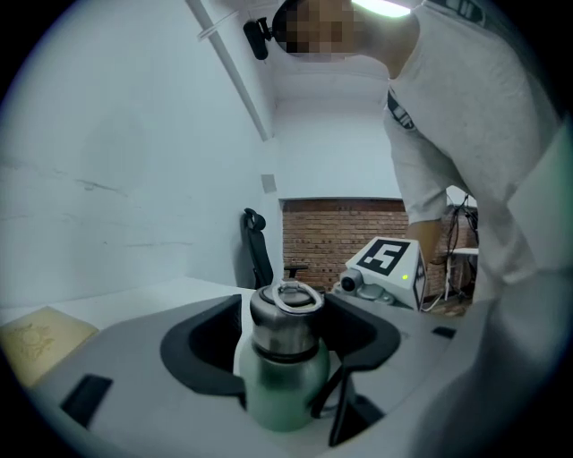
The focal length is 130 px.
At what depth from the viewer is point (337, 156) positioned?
158.9 centimetres

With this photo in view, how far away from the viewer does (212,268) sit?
0.674 m

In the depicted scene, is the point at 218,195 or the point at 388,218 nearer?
the point at 218,195

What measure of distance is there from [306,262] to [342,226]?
2.138 ft

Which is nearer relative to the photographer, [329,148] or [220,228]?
[220,228]

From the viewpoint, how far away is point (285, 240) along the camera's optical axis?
5.742 ft

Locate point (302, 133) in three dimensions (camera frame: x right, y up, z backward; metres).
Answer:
(0.224, 1.347, -1.676)

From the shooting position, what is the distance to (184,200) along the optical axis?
502mm

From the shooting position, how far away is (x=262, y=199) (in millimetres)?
1555

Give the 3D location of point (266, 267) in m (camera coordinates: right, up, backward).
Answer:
(-0.162, -0.319, -1.060)

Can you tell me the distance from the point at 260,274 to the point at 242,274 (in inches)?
8.76

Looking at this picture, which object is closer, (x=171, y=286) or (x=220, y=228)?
(x=171, y=286)

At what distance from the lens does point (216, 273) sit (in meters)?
0.701

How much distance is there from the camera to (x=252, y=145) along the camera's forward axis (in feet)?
3.944

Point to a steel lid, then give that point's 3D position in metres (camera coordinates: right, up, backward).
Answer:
(285,313), at (-0.001, -0.047, -0.067)

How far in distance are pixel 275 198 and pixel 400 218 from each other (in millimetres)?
1742

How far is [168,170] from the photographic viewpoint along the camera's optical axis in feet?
1.329

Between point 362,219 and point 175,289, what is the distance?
189.5 cm
